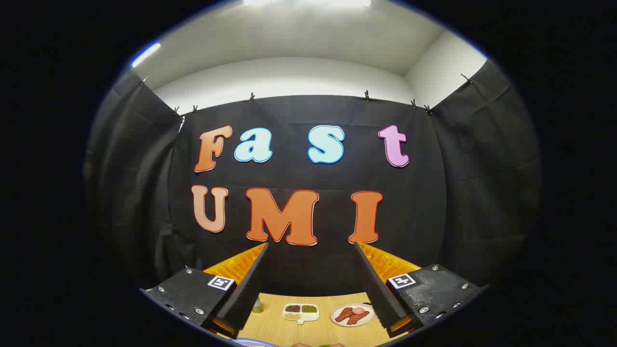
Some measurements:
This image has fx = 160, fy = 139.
- pixel x=420, y=155 depth (cm): 70.8
- pixel x=335, y=235 z distance from camera (cm): 69.3
- measured distance pixel x=335, y=235 to pixel x=288, y=156 (cm): 48.7
- Euclidean pixel x=221, y=201–pixel x=420, y=155 (cm): 112.2
- front-most of pixel x=319, y=137, pixel x=207, y=94: pixel x=319, y=137
